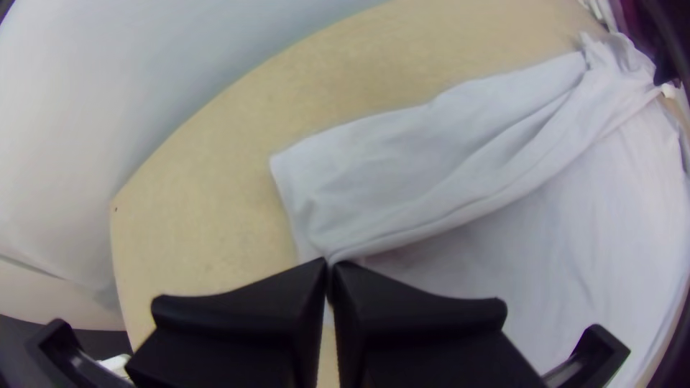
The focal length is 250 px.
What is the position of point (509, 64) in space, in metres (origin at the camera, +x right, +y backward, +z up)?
(0.185, -0.173, 0.137)

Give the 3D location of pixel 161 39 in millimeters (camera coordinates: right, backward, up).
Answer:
(-187, -188, 180)

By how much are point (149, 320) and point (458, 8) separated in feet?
1.725

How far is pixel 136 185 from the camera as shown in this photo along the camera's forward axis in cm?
26.6

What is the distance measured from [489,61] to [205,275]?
0.337m

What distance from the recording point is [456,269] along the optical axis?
14.1 cm

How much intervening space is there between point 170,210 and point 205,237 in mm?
66

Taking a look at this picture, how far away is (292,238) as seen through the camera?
0.588ft

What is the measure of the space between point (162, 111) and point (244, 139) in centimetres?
15.2

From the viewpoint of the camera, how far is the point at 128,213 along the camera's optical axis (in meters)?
0.256

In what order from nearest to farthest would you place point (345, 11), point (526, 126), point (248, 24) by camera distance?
point (526, 126)
point (248, 24)
point (345, 11)

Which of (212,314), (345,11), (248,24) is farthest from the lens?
(345,11)

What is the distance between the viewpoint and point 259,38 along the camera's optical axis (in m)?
0.258

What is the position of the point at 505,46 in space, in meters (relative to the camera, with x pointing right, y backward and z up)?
(0.196, -0.180, 0.168)

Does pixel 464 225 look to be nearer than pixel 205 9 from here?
Yes

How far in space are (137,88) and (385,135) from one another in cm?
29.0

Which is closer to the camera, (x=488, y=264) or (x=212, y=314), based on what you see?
(x=212, y=314)

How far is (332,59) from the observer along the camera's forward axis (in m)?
0.229

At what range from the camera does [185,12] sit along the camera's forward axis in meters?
0.180

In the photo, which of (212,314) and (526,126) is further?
(526,126)

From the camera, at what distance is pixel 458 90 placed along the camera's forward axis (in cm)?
15.6

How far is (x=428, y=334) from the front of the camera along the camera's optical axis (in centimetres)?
4.0

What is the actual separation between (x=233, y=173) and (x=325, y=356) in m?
0.171
